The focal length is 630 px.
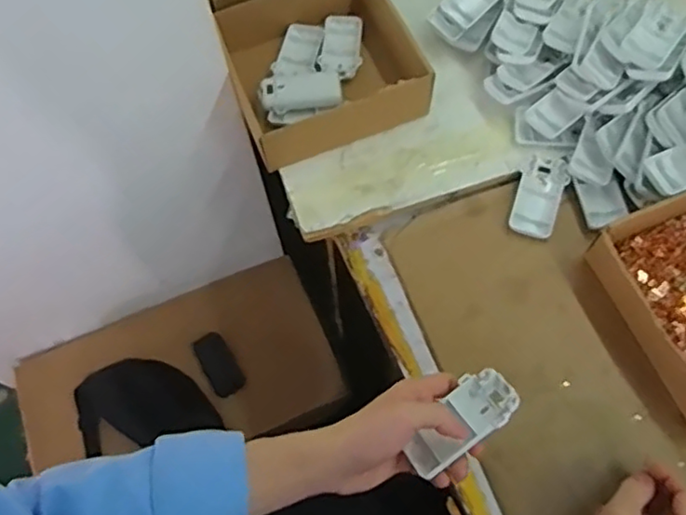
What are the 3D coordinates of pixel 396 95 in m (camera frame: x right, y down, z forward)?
(0.058, -0.175, 0.677)

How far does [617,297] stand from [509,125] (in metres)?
0.23

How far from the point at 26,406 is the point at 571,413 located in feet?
2.72

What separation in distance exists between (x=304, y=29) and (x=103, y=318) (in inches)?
22.99

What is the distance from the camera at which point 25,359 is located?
3.320 ft

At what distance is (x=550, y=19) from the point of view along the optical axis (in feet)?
2.31

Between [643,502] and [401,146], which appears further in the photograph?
[401,146]

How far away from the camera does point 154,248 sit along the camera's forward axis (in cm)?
92.7

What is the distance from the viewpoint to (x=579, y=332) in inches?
25.03

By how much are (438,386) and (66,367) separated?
2.427 ft

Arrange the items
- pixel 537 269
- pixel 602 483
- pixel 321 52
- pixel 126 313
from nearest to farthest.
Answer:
pixel 602 483 → pixel 537 269 → pixel 321 52 → pixel 126 313

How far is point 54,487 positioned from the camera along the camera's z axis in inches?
16.78

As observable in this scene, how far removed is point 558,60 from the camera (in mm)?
726

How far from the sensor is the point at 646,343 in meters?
0.59

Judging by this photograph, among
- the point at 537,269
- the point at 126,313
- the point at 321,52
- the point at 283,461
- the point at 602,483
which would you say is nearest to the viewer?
the point at 283,461

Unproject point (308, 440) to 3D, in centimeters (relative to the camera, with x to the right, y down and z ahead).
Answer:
(-2.6, 13.8, 47.2)

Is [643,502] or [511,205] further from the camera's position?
[511,205]

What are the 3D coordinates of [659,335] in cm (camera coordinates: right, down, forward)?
(29.3, 7.2, 58.3)

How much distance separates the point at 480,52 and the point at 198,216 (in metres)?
0.45

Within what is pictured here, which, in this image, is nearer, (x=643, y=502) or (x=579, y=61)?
(x=643, y=502)

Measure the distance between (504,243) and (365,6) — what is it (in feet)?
1.13

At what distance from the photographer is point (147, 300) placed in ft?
3.47

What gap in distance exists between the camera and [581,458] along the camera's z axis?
0.59 metres
